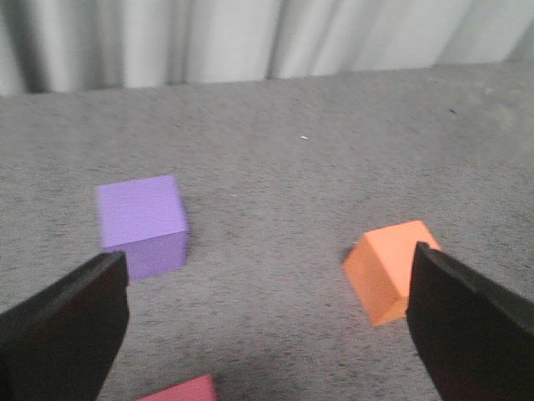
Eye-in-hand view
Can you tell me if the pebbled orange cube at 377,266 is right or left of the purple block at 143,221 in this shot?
Right.

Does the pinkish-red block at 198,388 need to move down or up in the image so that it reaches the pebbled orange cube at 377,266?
Up.

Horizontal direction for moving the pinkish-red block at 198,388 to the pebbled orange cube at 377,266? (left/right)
Right.

